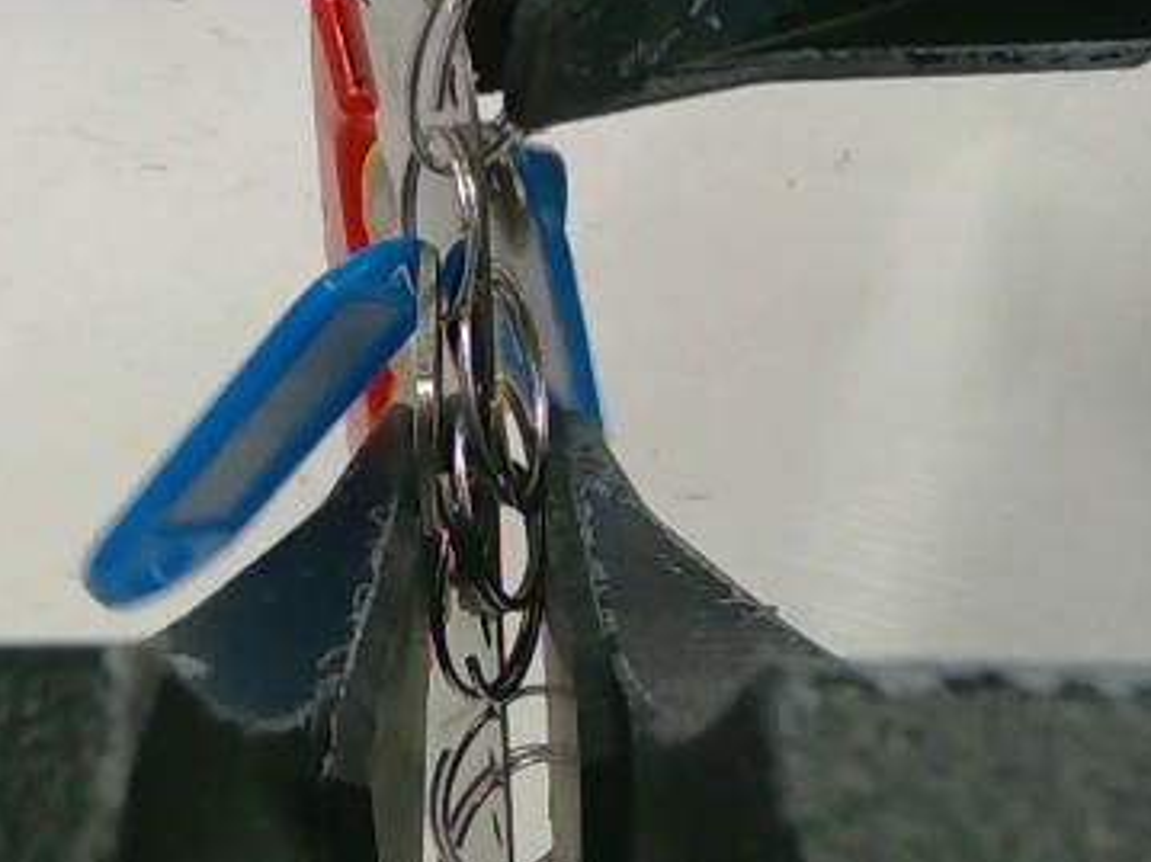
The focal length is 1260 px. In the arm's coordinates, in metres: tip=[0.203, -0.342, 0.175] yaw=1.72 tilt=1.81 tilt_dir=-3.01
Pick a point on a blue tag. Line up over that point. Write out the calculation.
Blue tag: at (341, 334)
Where the gripper would land: (502, 433)
Gap right in the image ≈ -0.013 m
Gap up in the image ≈ -0.015 m (as if seen from straight overhead; perspective puts the point's pixel above the landing spot)
Image right, in the arm's axes = (cos(yaw), sin(yaw)) = (cos(1.72), sin(1.72)) = (-0.149, 0.989)
Image up, in the arm's axes = (-sin(yaw), cos(yaw)) = (-0.989, -0.149)
Move = gap right · image right + gap up · image up = -0.013 · (-0.149, 0.989) + (-0.015) · (-0.989, -0.149) = (0.017, -0.011) m
Goal = tip + move = (0.203, -0.342) + (0.017, -0.011) = (0.220, -0.353) m
Length of the move = √(0.017² + (-0.011)²) = 0.02025 m
Lined up to begin with (within 0.02 m)? 0.02025 ≥ 0.02, so no
